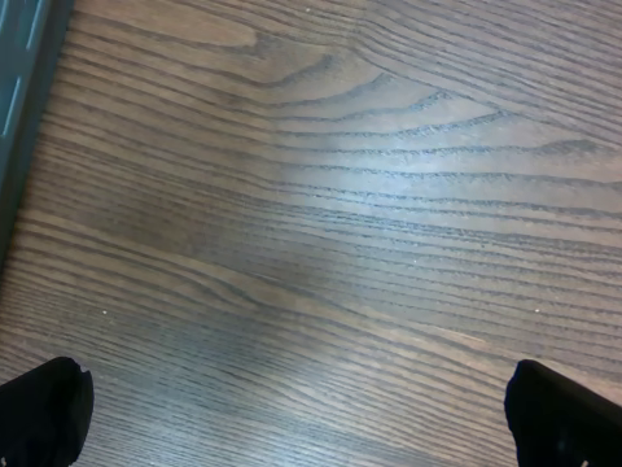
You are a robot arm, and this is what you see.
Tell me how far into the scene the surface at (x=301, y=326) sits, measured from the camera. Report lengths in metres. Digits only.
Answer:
0.231
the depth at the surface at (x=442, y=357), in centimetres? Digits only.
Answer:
23.9
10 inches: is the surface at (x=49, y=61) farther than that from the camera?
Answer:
no
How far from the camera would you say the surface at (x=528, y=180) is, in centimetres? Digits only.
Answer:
23.2
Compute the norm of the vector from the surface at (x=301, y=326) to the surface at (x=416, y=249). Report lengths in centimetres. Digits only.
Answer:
7.5
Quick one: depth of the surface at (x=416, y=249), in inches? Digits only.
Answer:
9.1
